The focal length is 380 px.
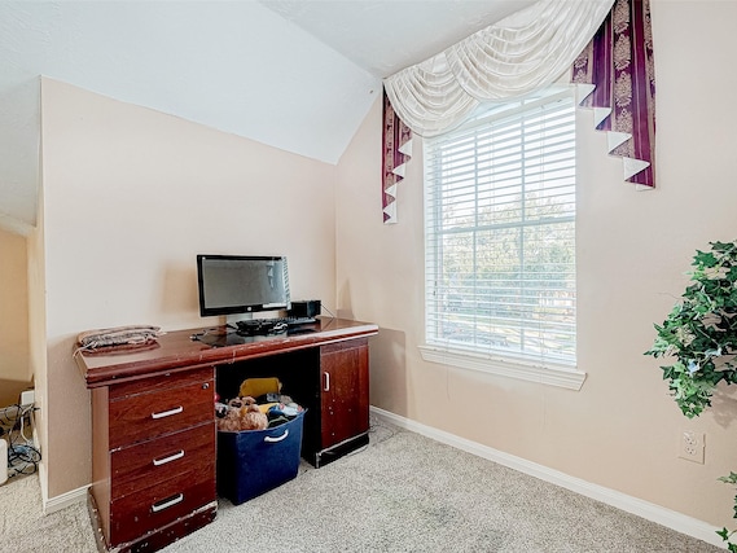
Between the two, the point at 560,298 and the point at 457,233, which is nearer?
the point at 560,298

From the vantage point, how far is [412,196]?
276cm

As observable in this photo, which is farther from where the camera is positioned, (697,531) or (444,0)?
(444,0)

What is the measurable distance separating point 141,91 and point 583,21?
7.71 feet

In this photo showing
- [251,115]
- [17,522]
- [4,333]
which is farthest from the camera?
[4,333]

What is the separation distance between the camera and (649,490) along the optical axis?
175 cm

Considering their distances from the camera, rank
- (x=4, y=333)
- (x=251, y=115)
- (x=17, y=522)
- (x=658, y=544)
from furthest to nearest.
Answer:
(x=4, y=333) → (x=251, y=115) → (x=17, y=522) → (x=658, y=544)

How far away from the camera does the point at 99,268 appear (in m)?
2.10

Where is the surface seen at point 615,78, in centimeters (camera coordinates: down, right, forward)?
(-95, 119, 177)

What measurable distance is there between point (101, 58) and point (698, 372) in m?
2.97

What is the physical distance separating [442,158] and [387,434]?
79.2 inches

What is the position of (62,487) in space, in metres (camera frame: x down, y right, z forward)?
(1.08, -1.55, 2.00)

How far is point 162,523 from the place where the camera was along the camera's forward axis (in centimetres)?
171

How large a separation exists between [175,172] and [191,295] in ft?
2.51

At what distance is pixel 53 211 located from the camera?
1.97 m

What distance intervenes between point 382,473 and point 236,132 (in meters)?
2.40

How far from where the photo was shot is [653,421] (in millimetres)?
1728

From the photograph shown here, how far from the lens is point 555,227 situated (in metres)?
2.07

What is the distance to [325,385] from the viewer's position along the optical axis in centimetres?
235

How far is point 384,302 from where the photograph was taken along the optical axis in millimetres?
2980

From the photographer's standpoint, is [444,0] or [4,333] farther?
[4,333]

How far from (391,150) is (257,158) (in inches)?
38.7

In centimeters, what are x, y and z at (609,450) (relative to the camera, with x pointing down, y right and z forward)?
(88, 122, 188)
